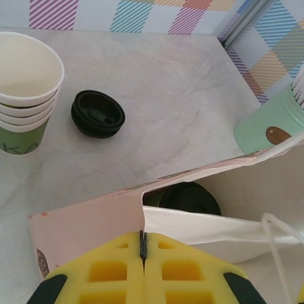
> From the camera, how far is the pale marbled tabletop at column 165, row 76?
about 0.581 meters
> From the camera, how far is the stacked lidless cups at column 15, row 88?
about 0.315 meters
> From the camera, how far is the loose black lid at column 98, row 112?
about 0.428 meters
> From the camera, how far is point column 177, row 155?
about 0.489 meters
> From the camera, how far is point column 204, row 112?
about 0.583 meters
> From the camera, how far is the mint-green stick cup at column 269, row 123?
about 0.515 meters
